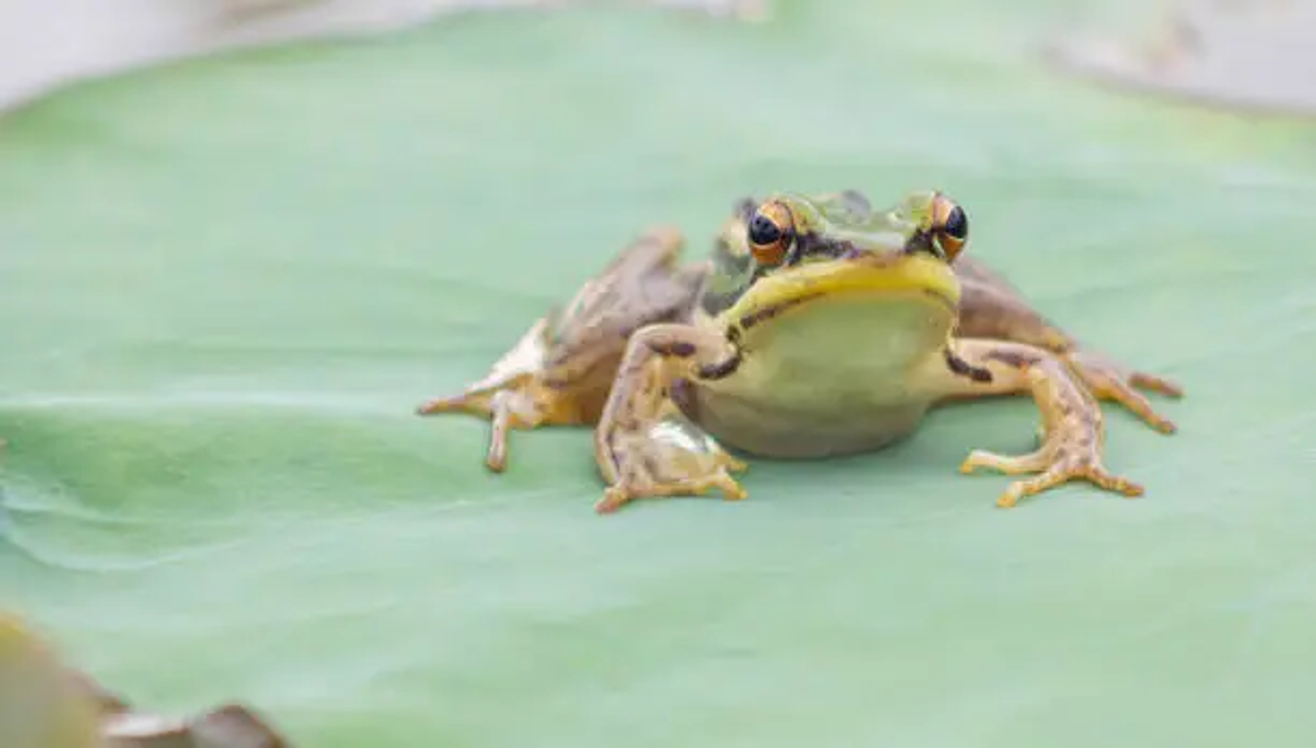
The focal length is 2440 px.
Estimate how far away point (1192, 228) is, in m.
0.217
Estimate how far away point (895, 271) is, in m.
0.180
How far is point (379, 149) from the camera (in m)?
0.252
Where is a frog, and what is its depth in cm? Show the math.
Pixel: (803, 351)
Edge pixels: (416, 409), (1177, 383)
Size in the image = sqrt((1177 - 416)^2 + (409 - 383)^2) = 761 px
True size ≈ 6.0 cm
Distance from the camera = focal length * true size / size in the image = 2440 * 6.0 / 761 = 19.2 cm
